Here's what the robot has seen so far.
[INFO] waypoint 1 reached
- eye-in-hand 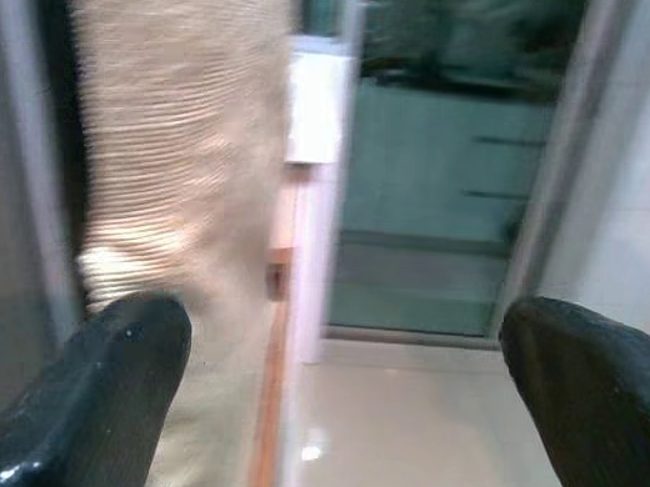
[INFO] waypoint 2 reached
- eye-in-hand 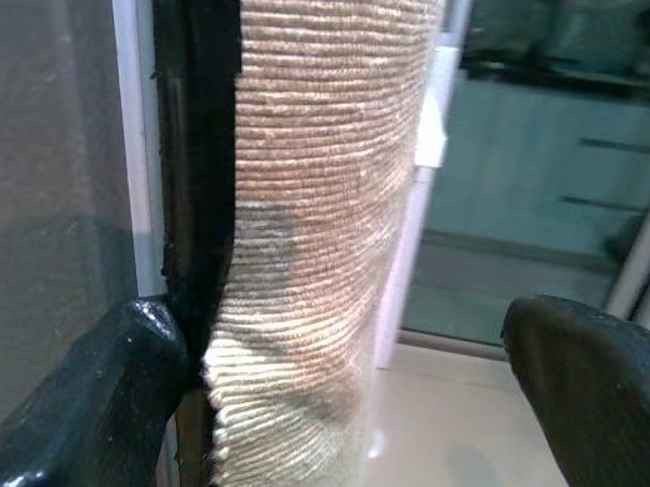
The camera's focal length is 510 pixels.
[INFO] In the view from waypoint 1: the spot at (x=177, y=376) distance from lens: 95 millimeters
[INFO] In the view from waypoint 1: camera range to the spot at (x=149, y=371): 78 millimeters
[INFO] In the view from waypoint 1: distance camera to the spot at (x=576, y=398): 77 millimeters
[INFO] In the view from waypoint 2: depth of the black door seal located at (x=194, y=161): 72 millimeters
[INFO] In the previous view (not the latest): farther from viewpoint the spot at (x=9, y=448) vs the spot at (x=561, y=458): the spot at (x=561, y=458)
